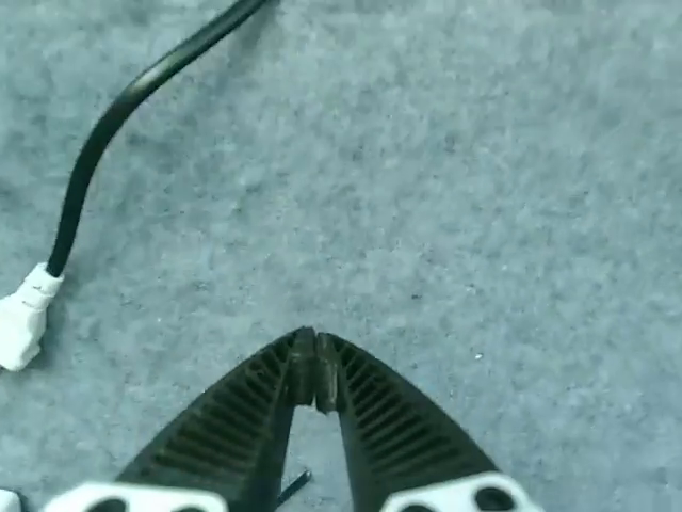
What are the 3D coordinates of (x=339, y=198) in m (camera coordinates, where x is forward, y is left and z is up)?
(0.159, 0.005, 0.019)

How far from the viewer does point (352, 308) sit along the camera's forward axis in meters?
0.173

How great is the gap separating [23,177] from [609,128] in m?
0.188

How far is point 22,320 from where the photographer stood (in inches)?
6.37

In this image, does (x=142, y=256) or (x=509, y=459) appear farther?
(x=509, y=459)

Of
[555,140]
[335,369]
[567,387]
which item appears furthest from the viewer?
[567,387]

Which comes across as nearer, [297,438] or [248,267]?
[248,267]

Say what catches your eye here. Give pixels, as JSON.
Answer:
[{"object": "cord", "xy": [108, 118]}]

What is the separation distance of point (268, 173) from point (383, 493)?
0.106 meters

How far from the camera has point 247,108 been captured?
148 mm

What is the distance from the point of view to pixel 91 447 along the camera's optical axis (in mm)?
191

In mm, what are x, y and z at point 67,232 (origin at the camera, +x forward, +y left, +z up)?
(152, 90, 8)

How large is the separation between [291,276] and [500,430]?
0.339 ft

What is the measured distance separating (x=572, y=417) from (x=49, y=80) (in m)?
0.217

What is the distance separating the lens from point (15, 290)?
0.555ft

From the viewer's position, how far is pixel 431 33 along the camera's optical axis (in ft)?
0.467

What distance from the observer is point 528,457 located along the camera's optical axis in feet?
0.643

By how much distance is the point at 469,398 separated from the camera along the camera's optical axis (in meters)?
0.186
